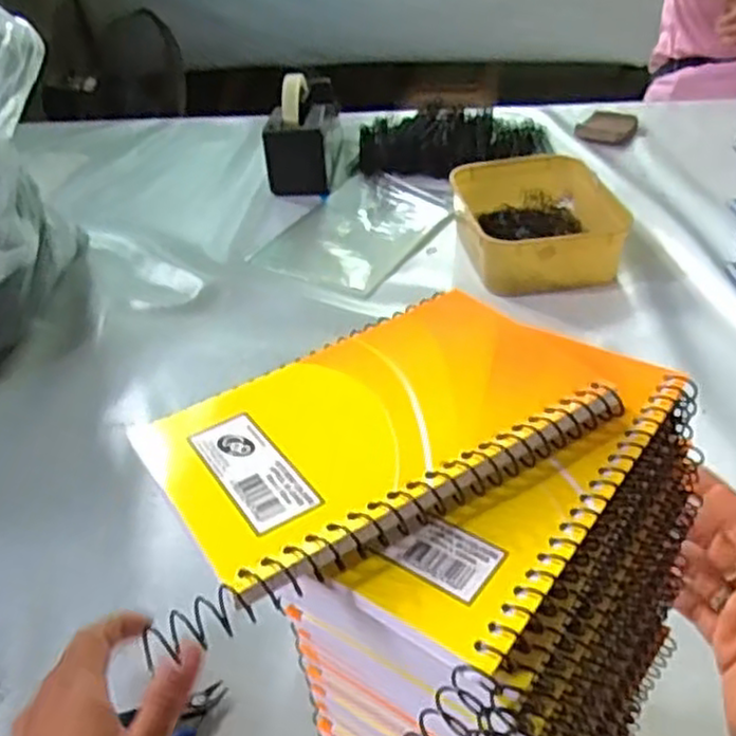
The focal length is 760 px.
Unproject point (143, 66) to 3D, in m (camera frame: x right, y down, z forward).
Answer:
(-0.467, -0.627, 1.575)

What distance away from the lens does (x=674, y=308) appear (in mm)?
744

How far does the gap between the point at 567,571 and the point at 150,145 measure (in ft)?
3.844

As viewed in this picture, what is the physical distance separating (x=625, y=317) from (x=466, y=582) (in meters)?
0.622

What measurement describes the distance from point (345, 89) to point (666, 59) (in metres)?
1.400

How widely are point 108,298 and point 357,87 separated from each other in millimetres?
1998

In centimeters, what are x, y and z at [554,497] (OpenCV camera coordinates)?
(5.3, 3.7, 21.5)

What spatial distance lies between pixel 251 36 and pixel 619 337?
1781mm

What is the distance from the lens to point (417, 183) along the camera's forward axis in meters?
1.013

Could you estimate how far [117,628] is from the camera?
407 mm

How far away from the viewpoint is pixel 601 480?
21.9 centimetres

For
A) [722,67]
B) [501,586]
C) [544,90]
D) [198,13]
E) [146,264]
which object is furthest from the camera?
[544,90]

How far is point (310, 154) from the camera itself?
987mm

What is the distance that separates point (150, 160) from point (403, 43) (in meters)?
1.290

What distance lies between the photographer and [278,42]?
2.160 meters

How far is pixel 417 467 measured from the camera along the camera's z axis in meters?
0.212

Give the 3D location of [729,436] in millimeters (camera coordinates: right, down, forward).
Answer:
(278, 52, 583)

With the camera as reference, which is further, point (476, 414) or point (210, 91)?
point (210, 91)

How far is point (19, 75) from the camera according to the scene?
57.4cm

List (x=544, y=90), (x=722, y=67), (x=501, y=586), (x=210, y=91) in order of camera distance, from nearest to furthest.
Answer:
(x=501, y=586) → (x=722, y=67) → (x=210, y=91) → (x=544, y=90)

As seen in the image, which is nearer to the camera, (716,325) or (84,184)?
(716,325)

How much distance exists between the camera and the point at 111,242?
0.920 metres

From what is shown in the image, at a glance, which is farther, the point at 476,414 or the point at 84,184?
the point at 84,184
